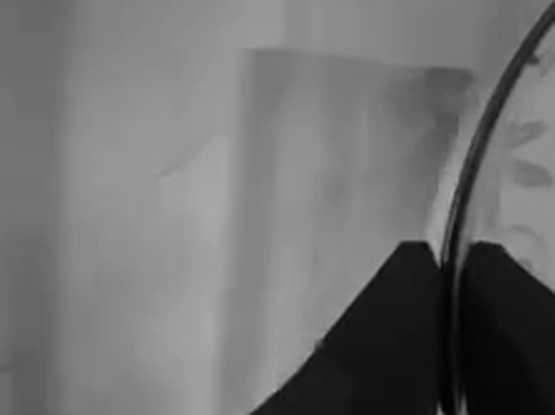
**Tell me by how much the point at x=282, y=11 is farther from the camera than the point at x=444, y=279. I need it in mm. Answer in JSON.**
{"value_mm": 59}

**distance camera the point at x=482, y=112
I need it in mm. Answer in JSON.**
{"value_mm": 162}

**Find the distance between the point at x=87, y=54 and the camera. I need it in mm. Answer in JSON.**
{"value_mm": 154}

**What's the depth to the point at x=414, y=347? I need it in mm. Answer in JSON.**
{"value_mm": 74}

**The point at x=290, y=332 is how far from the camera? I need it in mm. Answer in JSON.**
{"value_mm": 181}

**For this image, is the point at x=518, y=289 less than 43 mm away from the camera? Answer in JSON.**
{"value": false}

